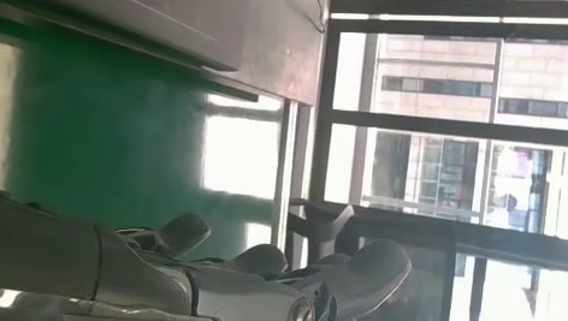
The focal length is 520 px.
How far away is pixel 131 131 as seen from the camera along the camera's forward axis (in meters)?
0.44

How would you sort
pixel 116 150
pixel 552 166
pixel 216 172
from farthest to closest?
1. pixel 552 166
2. pixel 216 172
3. pixel 116 150

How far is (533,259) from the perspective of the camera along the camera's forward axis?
1.48 m

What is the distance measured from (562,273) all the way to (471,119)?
492 mm

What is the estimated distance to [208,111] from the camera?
1.800ft

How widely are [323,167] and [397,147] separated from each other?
0.26 meters

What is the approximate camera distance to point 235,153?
618 mm

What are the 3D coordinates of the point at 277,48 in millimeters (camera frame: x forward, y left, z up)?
(564, 8, 124)

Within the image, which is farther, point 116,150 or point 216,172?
point 216,172

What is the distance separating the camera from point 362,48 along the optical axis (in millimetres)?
1699

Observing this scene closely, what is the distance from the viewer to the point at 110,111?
1.354 feet

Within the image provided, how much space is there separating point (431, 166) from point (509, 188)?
9.08 inches

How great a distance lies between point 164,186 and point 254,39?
0.559 feet

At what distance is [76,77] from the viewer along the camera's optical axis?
37.4cm

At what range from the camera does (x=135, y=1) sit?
1.083 feet

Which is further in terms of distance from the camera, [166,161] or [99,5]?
[166,161]

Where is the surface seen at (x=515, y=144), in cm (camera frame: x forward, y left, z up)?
(153.1, -67.4, 4.8)

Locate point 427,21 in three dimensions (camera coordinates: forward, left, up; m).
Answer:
(1.588, -0.443, 0.432)

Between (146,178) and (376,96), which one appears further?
(376,96)

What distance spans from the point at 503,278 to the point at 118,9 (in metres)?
1.48

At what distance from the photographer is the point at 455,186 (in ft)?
5.30

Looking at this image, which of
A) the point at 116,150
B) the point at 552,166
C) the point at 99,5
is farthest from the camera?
the point at 552,166
